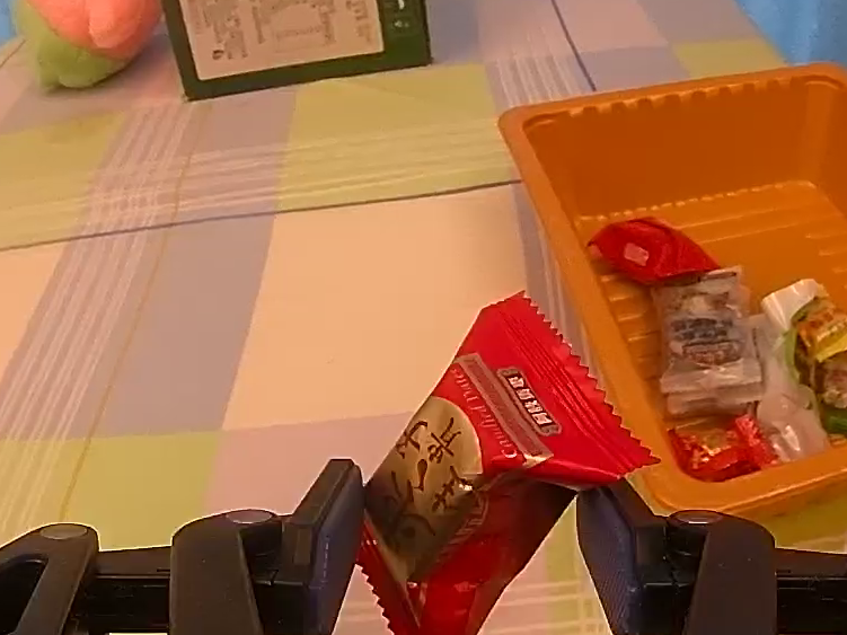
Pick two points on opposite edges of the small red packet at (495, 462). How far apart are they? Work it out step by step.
Real span ~ 5.3 cm
Edges: (375, 594), (584, 367)
Apparent span = sqrt((584 - 375)**2 + (594 - 367)**2) = 309 px
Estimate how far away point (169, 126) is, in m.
0.63
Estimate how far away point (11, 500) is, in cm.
35.7
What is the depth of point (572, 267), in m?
0.35
